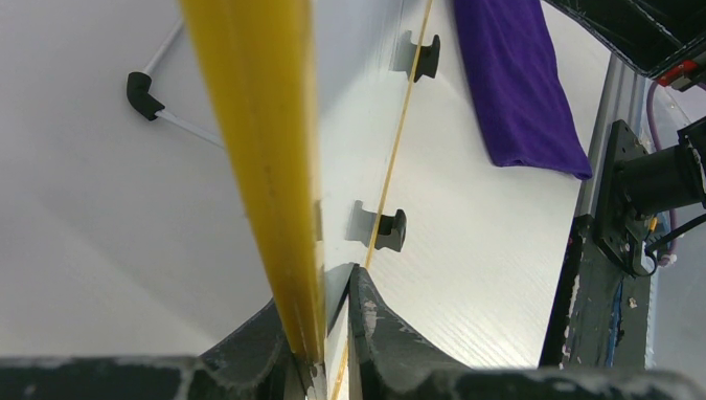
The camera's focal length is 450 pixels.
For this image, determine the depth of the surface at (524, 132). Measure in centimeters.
about 39.5 cm
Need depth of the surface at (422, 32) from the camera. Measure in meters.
about 0.373 m
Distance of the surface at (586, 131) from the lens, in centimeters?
about 51.1 cm
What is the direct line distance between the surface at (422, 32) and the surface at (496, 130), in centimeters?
about 10.1 cm
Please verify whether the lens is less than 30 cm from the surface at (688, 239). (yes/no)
no
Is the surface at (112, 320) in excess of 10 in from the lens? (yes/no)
no
